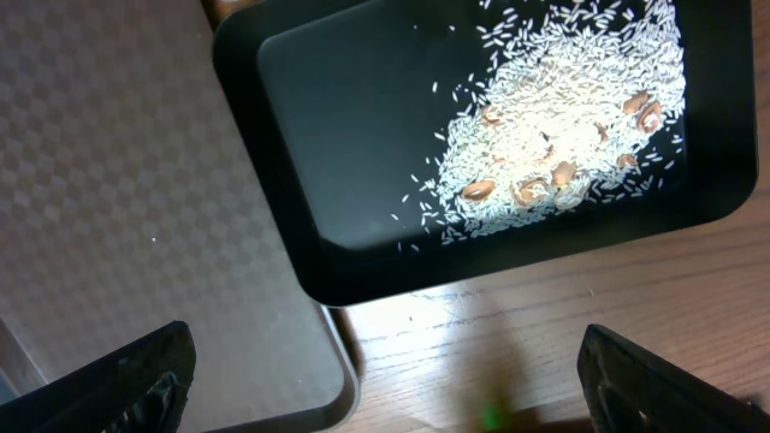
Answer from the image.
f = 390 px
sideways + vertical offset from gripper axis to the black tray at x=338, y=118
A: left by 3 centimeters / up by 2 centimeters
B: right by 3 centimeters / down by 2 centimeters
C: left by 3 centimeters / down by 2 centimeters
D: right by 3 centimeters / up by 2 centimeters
A
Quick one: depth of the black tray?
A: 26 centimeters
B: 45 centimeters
A
